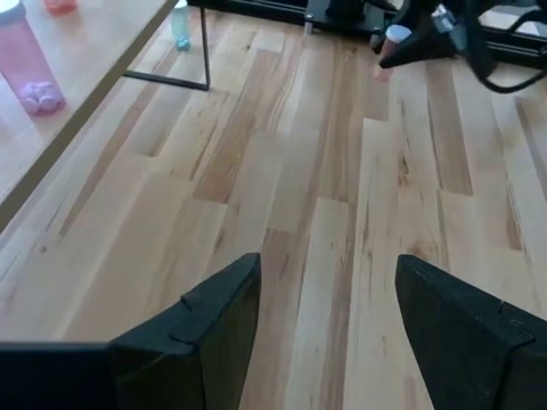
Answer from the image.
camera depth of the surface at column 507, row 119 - 49.1 cm.
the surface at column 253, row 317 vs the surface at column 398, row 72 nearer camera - The surface at column 253, row 317.
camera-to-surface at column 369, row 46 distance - 57.7 cm.
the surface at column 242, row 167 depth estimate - 41.3 cm.
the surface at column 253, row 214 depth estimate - 37.8 cm.
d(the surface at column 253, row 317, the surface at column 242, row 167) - 32.5 cm.
